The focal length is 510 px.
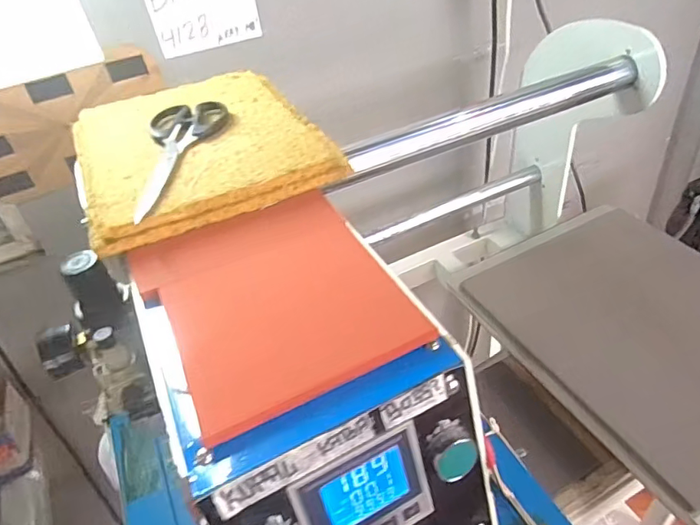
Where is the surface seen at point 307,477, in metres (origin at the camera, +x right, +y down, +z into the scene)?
(-0.021, 0.110, 0.262)

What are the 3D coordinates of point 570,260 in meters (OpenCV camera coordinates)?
(0.398, -0.004, 0.893)

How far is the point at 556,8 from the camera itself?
1272 mm

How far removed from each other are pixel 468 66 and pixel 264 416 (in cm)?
95.6

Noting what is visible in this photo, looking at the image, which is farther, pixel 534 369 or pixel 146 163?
pixel 534 369

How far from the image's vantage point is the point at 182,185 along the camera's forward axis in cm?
41.2

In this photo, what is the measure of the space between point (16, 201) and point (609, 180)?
1.63 metres

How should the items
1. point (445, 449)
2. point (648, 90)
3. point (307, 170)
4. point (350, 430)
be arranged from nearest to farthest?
point (350, 430)
point (445, 449)
point (307, 170)
point (648, 90)

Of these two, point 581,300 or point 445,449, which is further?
point 581,300

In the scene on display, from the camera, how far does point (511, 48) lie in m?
0.96

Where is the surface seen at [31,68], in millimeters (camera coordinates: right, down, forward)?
(-439, -269, 741)

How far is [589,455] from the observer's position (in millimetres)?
729

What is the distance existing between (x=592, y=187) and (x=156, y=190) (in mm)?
1634

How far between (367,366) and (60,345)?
0.904ft

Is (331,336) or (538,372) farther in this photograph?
(538,372)

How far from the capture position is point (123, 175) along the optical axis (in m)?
0.43

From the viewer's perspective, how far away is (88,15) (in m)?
0.73

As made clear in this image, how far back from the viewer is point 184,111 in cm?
50.9

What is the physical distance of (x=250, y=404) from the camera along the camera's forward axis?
27.9 cm

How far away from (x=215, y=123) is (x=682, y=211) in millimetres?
1251

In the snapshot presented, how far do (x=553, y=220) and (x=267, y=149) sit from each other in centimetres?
83.6

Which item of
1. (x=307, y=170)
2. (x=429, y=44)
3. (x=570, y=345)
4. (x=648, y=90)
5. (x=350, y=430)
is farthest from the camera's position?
(x=429, y=44)

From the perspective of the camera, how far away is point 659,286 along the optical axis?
82.7 centimetres
